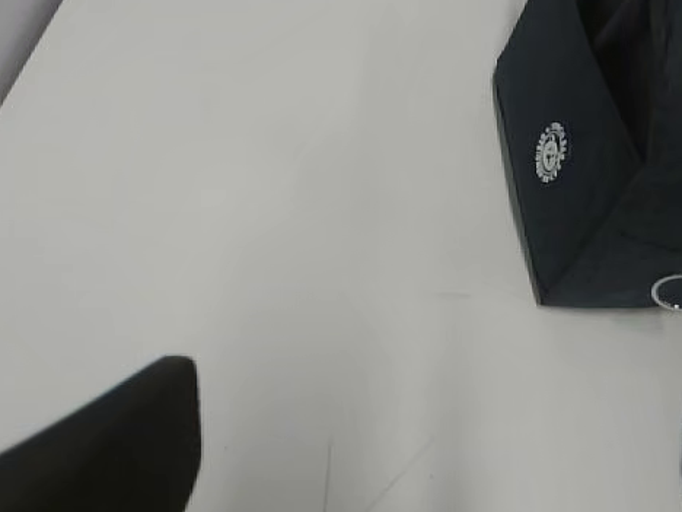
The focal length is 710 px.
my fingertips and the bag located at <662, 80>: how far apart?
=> approx 9.0 in
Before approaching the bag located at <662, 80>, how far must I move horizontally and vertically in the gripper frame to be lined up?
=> 3.7 in to the right, then 1.0 in up
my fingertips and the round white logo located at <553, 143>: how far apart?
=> approx 12.0 in
